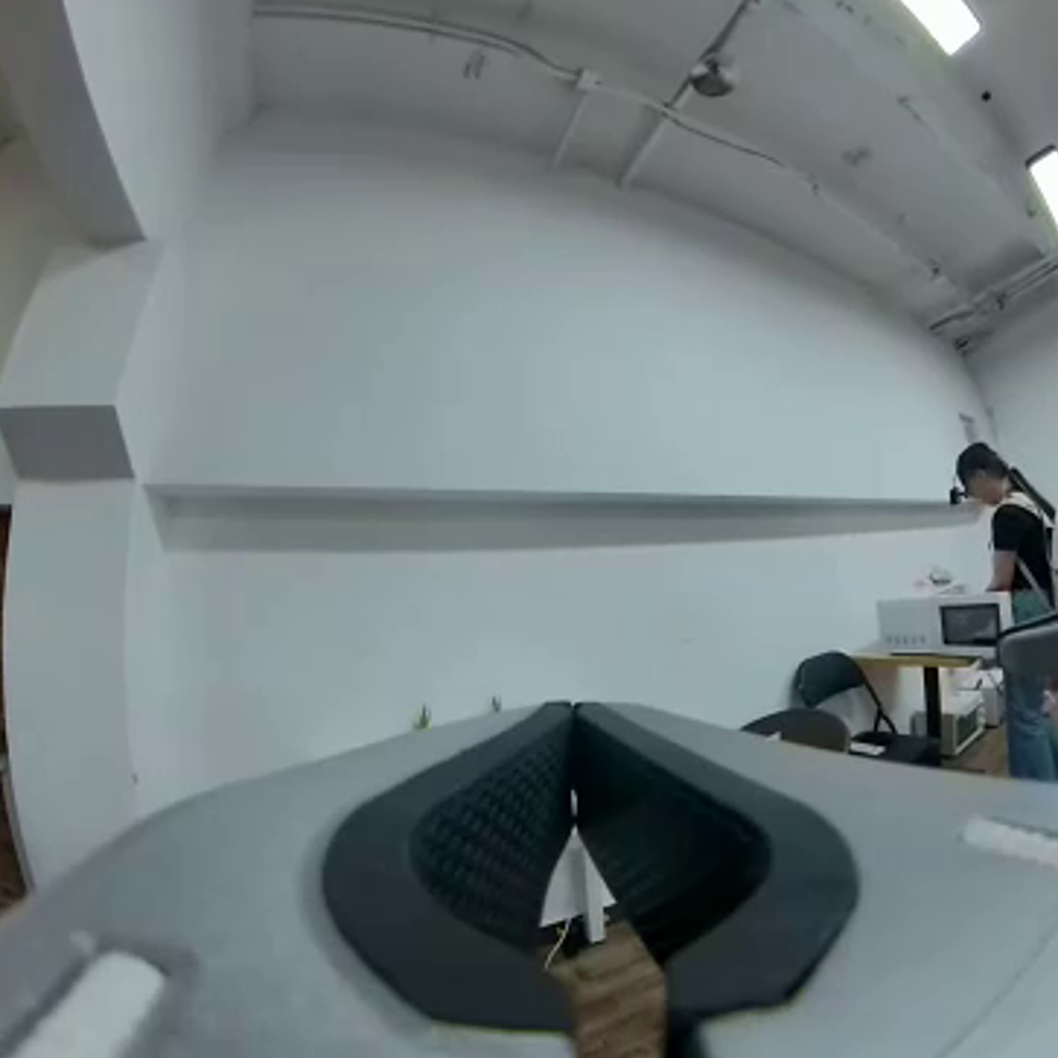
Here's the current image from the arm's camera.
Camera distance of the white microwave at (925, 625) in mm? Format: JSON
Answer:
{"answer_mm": 1584}
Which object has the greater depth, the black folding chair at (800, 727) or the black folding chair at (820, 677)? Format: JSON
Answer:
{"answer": "black folding chair at (820, 677)"}
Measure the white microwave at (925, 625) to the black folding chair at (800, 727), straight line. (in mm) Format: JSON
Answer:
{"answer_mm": 789}
